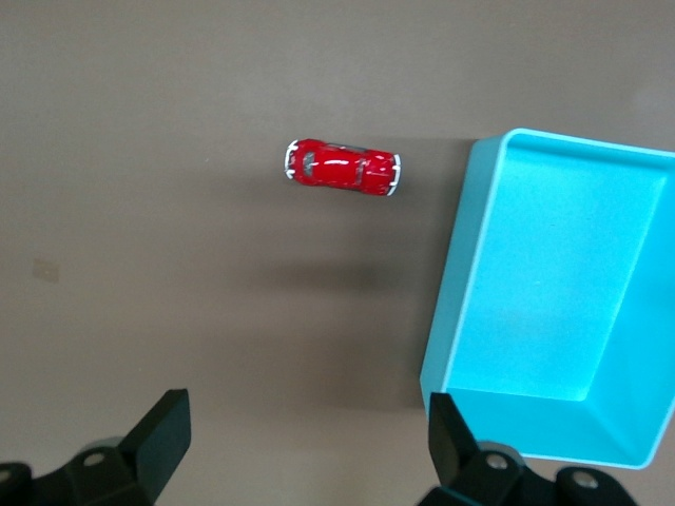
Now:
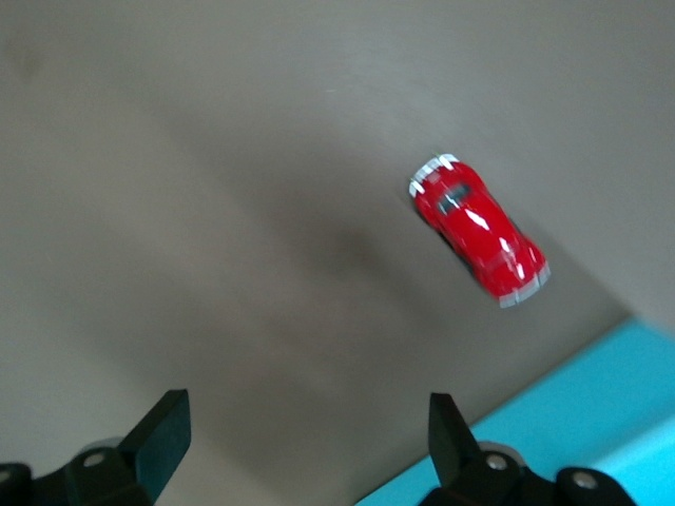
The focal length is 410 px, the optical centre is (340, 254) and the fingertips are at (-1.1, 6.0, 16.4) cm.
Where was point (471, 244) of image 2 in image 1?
[338, 178]
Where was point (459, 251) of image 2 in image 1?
[336, 186]
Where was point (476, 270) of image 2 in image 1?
[356, 189]
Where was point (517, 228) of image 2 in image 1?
[361, 149]
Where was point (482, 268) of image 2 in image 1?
[358, 185]
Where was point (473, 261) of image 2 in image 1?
[351, 186]
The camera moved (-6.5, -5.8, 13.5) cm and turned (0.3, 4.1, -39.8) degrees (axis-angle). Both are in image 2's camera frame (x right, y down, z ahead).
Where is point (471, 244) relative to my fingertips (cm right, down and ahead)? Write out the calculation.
In image 1: (338, 178)
Lens distortion: small
With the camera's turn undone = (338, 178) rotated by (-0.3, -4.1, 39.8) degrees = (359, 187)
Disparity in x = 359 − 471 = -112 px
Pixels from centre = 359 − 340 = 19 px
Depth = (focal length × move right − pixels from centre × move ahead) / disparity = (410 × (-6.5) − 19 × 13.5) / (-112) = (-2665 − 256.5) / (-112) = -2921.5 / (-112) = 26.1 cm
Right of the camera = (x − centre x) × depth / focal length = (471 − 340) × 26.1 / 410 = 8.3 cm
Down from the camera = (y − centre y) × depth / focal length = (244 − 254) × 26.1 / 410 = -0.6 cm
From the fingertips = (right, down, depth) − fingertips = (8.3, -0.6, 26.1) − (-1.1, 6.0, 16.4) = (9.4, -6.6, 9.7) cm
Would closing now pinch that exact spot? no
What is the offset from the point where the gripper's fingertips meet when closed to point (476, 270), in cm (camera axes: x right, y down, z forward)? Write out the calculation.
In image 1: (356, 189)
Lens distortion: small
With the camera's turn undone = (356, 189) rotated by (-0.3, -4.1, 39.8) degrees = (366, 207)
Disparity in x = 366 − 476 = -110 px
Pixels from centre = 366 − 340 = 26 px
Depth = (focal length × move right − pixels from centre × move ahead) / disparity = (410 × (-6.5) − 26 × 13.5) / (-110) = (-2665 − 351) / (-110) = -3016 / (-110) = 27.4 cm
Right of the camera = (x − centre x) × depth / focal length = (476 − 340) × 27.4 / 410 = 9.1 cm
Down from the camera = (y − centre y) × depth / focal length = (270 − 254) × 27.4 / 410 = 1.1 cm
From the fingertips = (right, down, depth) − fingertips = (9.1, 1.1, 27.4) − (-1.1, 6.0, 16.4) = (10.2, -4.9, 11.0) cm
Would closing now pinch that exact spot? no
